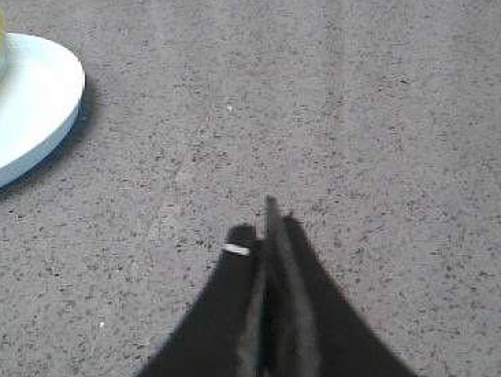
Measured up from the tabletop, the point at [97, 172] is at 0.0 cm.
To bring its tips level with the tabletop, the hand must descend 15.7 cm.
